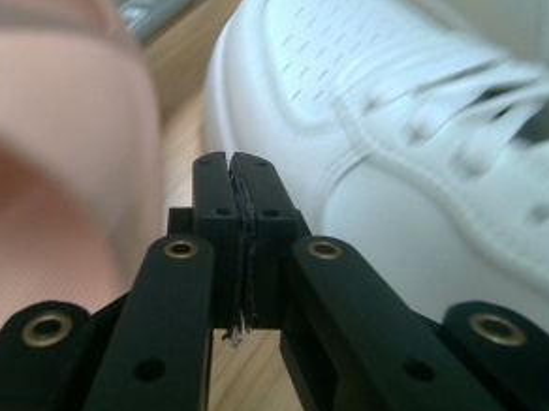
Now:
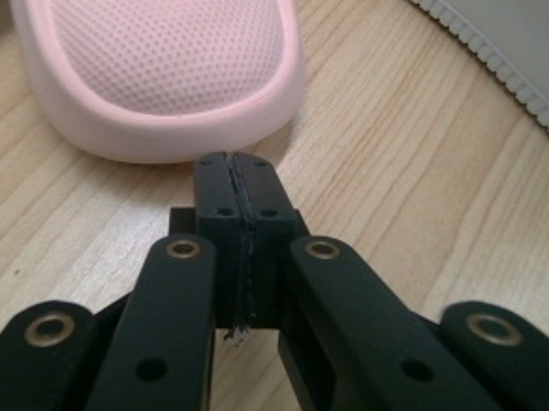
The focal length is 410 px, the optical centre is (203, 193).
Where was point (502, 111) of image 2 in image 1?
out of view
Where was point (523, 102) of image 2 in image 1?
out of view
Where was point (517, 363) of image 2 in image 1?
on the gripper
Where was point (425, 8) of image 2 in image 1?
hidden
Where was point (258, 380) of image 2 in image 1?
out of view
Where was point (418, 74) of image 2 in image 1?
out of view
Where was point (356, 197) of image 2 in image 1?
out of view
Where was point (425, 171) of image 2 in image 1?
out of view
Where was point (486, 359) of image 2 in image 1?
on the gripper
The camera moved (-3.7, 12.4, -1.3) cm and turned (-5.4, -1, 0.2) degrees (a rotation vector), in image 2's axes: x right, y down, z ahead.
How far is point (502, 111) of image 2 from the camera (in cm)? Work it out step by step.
Match in image 1: out of view, so can't triangulate
Estimated depth ~ 14.6 cm
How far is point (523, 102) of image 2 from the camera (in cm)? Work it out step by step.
Match in image 1: out of view, so can't triangulate
Estimated depth ~ 14.5 cm
